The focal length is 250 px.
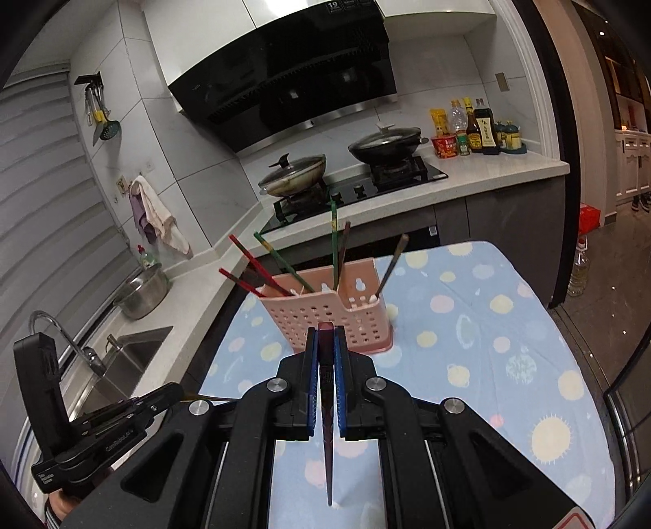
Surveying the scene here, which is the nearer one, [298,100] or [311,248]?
[311,248]

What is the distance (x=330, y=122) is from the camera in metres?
1.135

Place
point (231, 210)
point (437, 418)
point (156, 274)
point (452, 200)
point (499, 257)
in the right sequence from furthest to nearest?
1. point (231, 210)
2. point (156, 274)
3. point (452, 200)
4. point (499, 257)
5. point (437, 418)

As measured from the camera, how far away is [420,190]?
2.522ft

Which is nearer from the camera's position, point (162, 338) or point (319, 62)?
point (162, 338)

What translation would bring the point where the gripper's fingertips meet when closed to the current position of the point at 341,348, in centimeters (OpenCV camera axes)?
(0.5, -0.6, -3.0)

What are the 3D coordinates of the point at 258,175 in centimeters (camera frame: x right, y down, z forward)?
(-38.6, -55.6, 132.4)

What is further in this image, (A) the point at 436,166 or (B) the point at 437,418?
(A) the point at 436,166

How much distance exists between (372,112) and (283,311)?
3.799 feet

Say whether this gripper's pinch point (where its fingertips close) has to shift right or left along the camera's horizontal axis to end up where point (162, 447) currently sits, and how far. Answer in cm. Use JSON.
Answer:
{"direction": "left", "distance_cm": 4.3}

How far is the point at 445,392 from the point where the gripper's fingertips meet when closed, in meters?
0.263

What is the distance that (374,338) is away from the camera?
388 mm

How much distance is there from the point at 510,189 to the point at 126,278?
5.333 ft

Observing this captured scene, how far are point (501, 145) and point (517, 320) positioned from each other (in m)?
0.980

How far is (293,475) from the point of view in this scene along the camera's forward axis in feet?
0.852

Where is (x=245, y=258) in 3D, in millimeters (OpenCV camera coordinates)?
(-293, -54, 880)

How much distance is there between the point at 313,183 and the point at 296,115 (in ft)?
1.298

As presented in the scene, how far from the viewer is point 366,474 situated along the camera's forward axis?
23.6cm

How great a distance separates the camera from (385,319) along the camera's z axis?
0.380 metres

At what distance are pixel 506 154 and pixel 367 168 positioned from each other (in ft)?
2.347

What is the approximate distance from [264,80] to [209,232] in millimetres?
669

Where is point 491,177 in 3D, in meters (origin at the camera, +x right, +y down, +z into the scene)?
(0.552, -0.323, 0.672)

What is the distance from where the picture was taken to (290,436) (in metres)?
0.062

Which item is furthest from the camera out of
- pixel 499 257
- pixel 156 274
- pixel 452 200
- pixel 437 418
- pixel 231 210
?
pixel 231 210

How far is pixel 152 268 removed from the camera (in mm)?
898

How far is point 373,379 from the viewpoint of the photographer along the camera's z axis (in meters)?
0.076

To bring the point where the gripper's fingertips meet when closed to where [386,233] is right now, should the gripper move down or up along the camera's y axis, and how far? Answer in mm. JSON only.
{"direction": "up", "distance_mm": 172}
